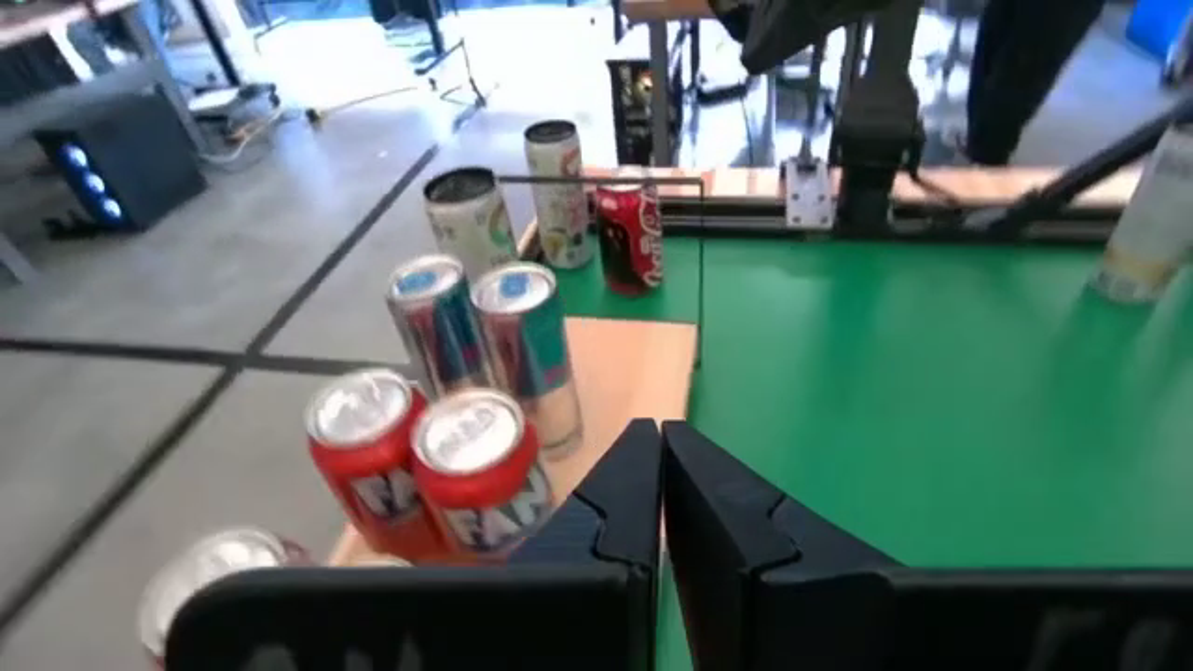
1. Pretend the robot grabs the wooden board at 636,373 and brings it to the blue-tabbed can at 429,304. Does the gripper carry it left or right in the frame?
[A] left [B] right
A
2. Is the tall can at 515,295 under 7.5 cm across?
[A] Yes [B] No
A
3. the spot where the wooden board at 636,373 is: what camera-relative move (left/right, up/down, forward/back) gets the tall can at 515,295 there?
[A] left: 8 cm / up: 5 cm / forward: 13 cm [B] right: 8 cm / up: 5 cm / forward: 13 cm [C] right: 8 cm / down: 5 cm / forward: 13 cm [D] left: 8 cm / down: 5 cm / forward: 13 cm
C
